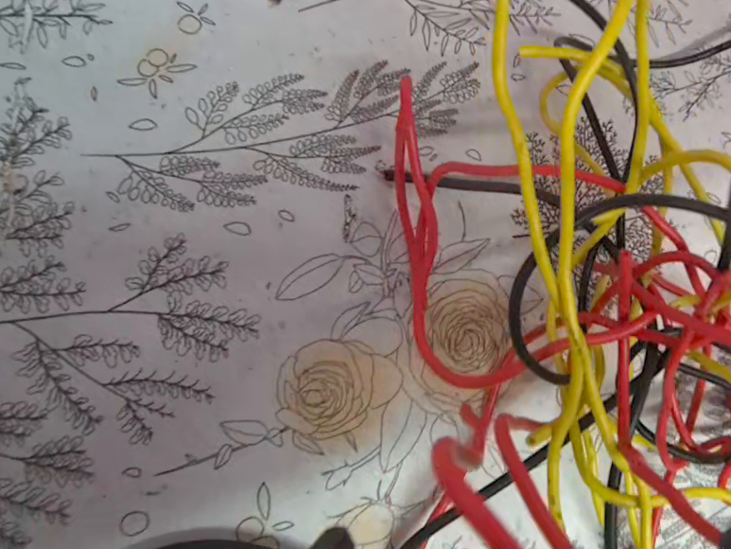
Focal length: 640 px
Tell me if the point at (186, 287) is nearer to the camera than 12 cm. Write 1 for yes and 0 for no.
0
Calculate the distance from the point at (186, 287) to the point at (16, 269). Measure in centimeters. Round it. Just the number.
4
If I'm looking through this camera, how far away is the point at (702, 388) in centimeters? Round it. Just the number.
20
The point at (681, 366) — depth in centimeters? Round it. Just the number.
19
What distance is the point at (16, 269) from the camera at in centimeters? Round it. Just the number.
20
Camera-to-point at (536, 296) range in centimeters? Round it. Just the number.
20
